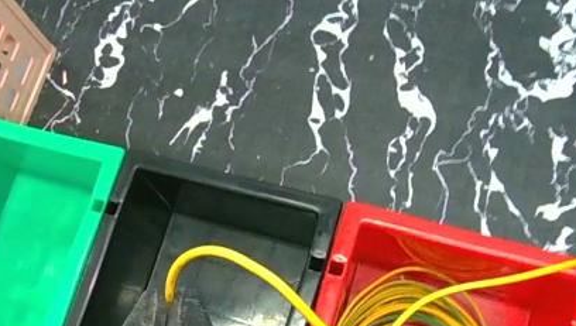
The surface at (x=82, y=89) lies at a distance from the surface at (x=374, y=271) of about 246mm.
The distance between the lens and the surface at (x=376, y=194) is 391mm.
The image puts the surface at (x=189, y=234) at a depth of 387mm.
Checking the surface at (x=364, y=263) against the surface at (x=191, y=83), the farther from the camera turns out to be the surface at (x=191, y=83).
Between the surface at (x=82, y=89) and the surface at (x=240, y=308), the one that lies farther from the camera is the surface at (x=82, y=89).
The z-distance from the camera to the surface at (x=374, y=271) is 353mm.
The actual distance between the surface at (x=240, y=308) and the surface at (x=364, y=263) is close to 81mm.
